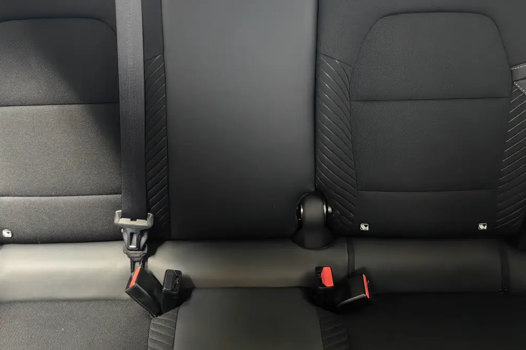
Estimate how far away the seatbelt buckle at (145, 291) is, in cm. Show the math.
Edges: (128, 282), (162, 313)
Actual span ≈ 8.1 cm
Span in pixels = √((162 − 128)² + (313 − 282)²) = 46 px
Focal length ≈ 590 px
Distance = focal length × actual span / span in pixels = 590 × 8.1 / 46 = 103.9 cm
